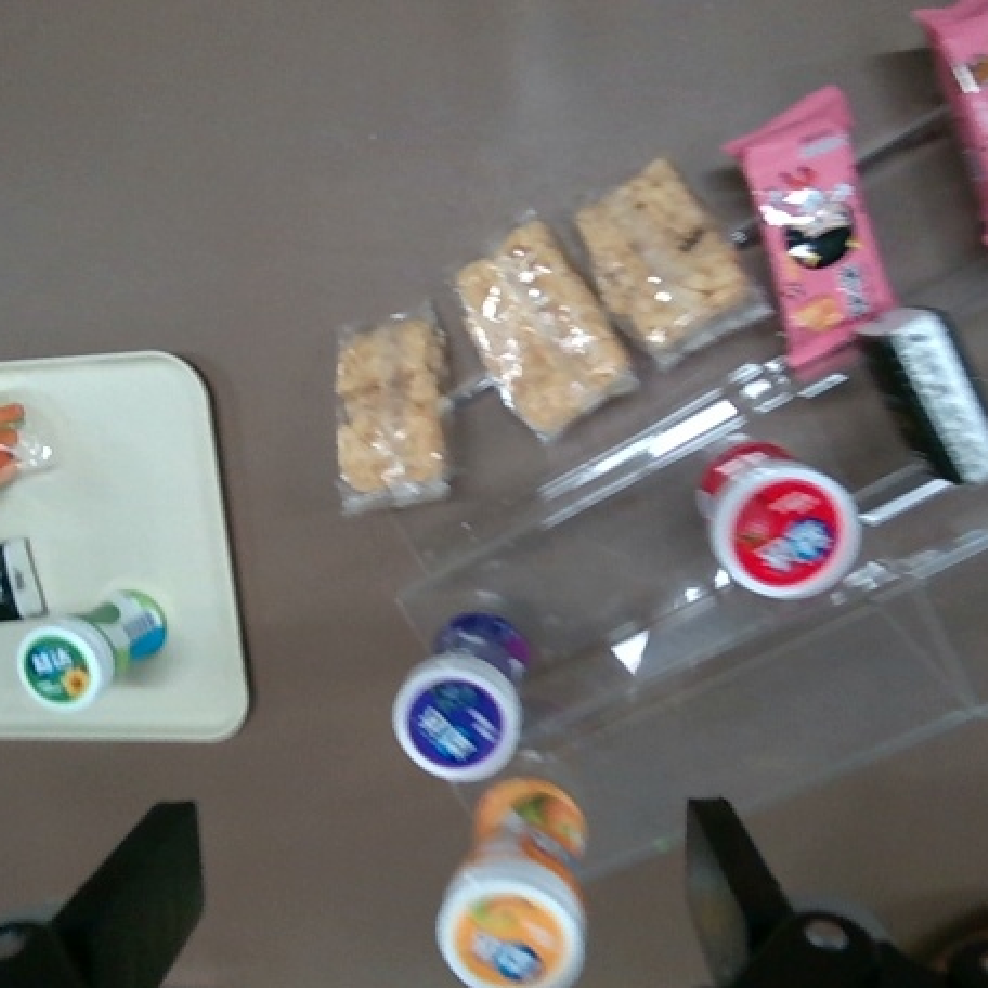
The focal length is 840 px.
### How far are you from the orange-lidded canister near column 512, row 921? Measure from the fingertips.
About 7.6 in.

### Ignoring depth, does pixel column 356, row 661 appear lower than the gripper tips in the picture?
No.

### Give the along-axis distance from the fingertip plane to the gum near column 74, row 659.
13.0 in.

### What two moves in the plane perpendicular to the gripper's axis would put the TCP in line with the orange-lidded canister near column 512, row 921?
Right 0.5 in, down 4.8 in.

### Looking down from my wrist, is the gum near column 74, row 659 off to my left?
Yes

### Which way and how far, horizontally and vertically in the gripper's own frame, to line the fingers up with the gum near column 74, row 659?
Left 9.7 in, down 2.8 in.

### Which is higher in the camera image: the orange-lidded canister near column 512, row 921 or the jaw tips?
The jaw tips.

